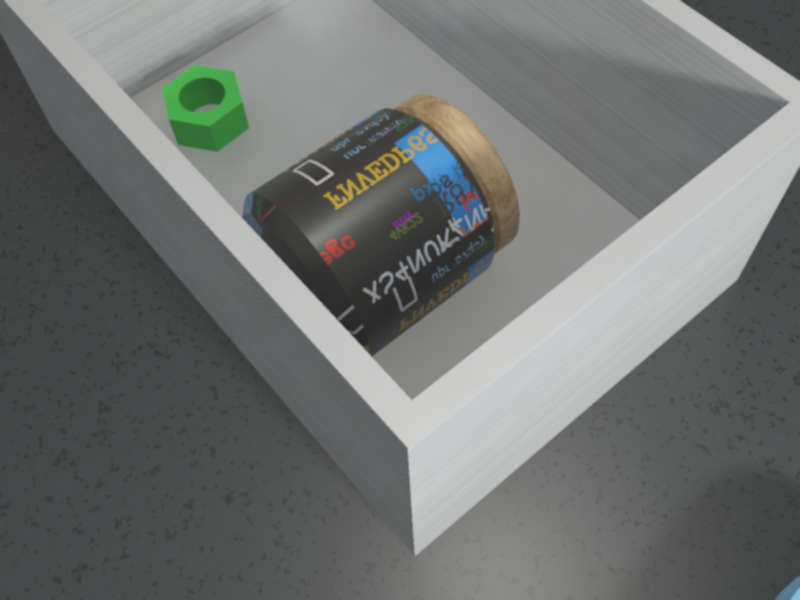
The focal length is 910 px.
the jar seen at (390, 216) camera distance (inches):
13.9
the nut seen at (199, 95) distance from pixel (660, 335) (inches):
10.5
pixel (192, 95) distance to camera (inches):
19.0
measured depth of pixel (463, 194) (inches):
14.3
estimated depth of the nut seen at (199, 95) (inches):
19.1
